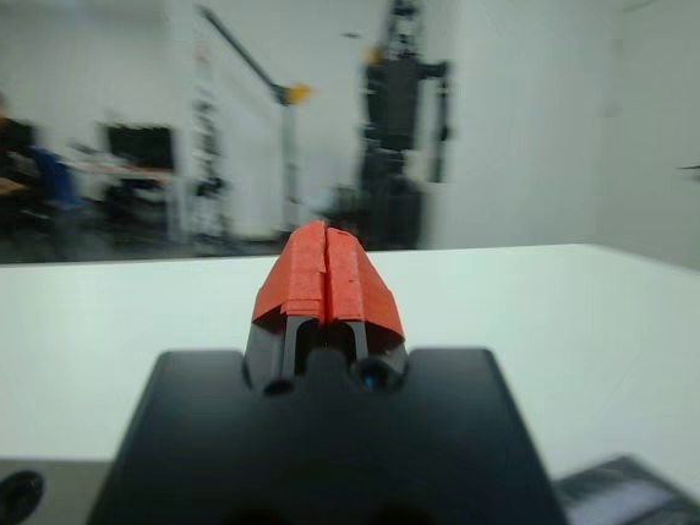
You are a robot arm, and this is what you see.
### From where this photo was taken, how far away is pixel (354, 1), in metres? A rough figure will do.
Approx. 3.80 m

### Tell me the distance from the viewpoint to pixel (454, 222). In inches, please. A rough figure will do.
Approx. 139 in

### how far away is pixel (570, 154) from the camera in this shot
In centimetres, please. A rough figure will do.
Approx. 346 cm

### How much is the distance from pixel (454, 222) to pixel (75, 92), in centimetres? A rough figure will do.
Approx. 429 cm

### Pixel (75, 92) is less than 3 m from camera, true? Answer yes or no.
No

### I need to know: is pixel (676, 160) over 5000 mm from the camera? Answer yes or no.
No

